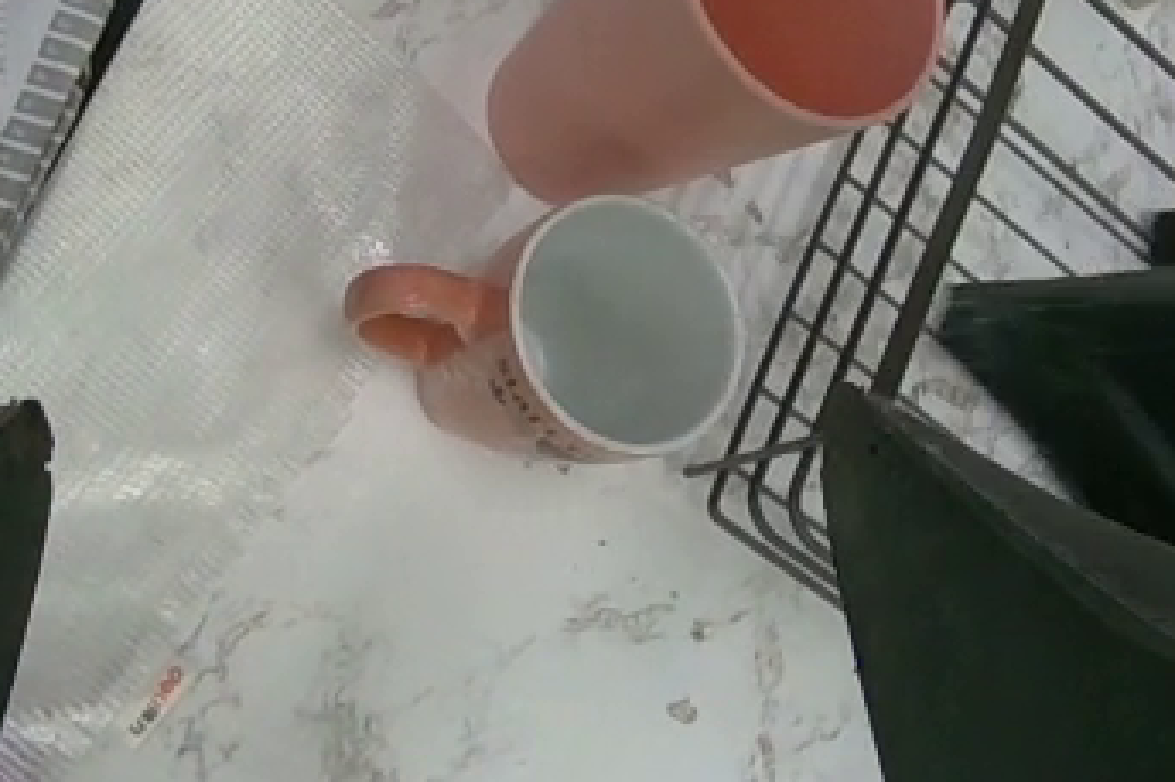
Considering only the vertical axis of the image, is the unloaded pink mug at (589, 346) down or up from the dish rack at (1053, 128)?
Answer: Down.
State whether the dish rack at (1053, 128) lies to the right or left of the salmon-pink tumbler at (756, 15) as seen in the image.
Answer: Right.
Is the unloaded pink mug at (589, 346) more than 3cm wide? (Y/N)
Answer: Y.
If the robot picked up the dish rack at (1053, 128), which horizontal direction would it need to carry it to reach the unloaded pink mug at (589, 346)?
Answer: Left.
